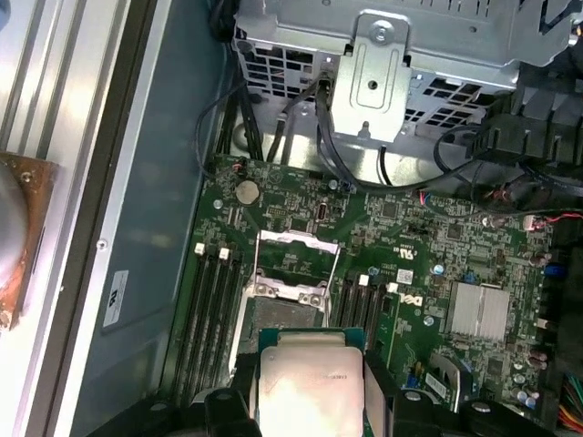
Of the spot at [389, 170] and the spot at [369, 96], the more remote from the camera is the spot at [389, 170].
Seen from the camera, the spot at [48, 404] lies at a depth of 15.4 centimetres.
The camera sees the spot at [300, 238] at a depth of 26.0 centimetres.
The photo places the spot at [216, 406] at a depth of 10.1 centimetres.
